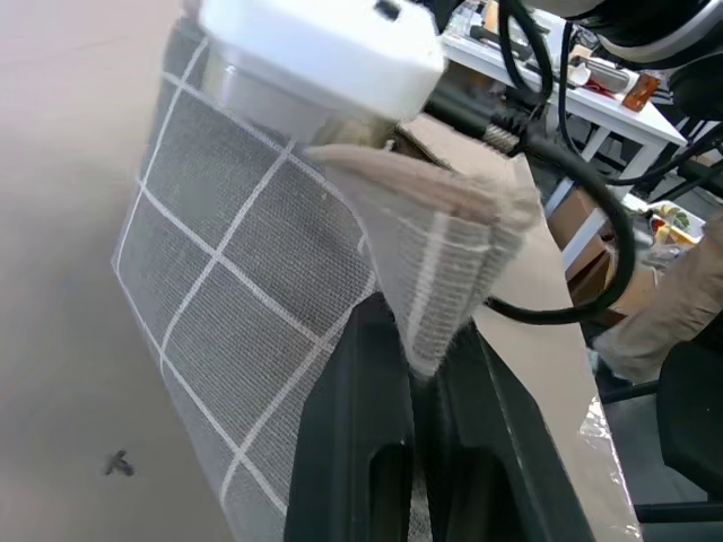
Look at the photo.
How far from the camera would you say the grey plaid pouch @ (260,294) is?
11.4 centimeters.
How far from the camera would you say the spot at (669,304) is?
106.0 centimeters.
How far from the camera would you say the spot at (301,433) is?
6.1 centimeters.
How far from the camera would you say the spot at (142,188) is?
14.6 centimeters.
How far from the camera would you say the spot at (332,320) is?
10.4 centimeters.
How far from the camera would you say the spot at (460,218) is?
5.8 centimeters.
